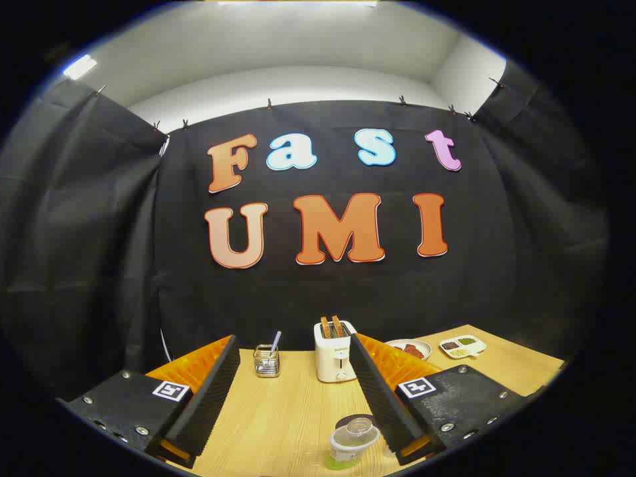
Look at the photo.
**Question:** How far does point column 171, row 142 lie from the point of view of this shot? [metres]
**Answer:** 0.912 m, roughly.

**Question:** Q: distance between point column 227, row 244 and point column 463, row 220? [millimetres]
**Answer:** It comes to 1013 mm.

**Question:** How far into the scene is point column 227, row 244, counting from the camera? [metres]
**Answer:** 0.799 m from the camera.

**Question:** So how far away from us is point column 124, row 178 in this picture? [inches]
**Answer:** Depth: 25.7 in.

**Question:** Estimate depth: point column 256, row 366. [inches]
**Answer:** 19.3 in or so.

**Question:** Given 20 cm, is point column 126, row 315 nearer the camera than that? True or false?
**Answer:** false

